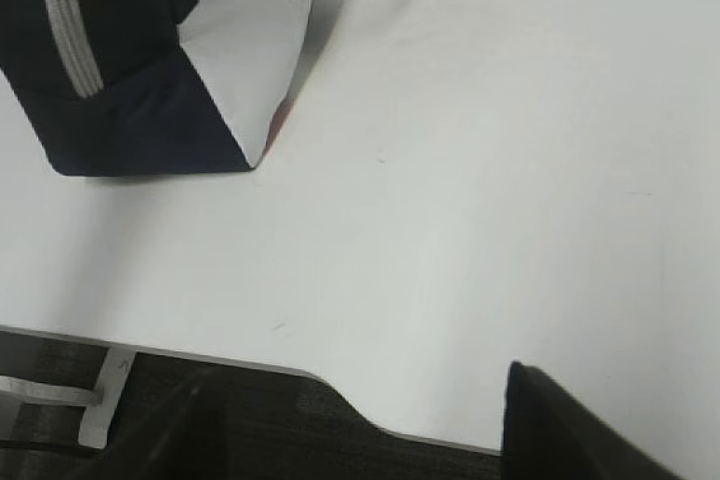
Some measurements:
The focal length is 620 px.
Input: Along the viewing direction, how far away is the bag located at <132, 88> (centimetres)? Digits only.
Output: 35.9
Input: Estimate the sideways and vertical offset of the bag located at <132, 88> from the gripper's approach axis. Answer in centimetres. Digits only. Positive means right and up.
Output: -12.6, 2.5
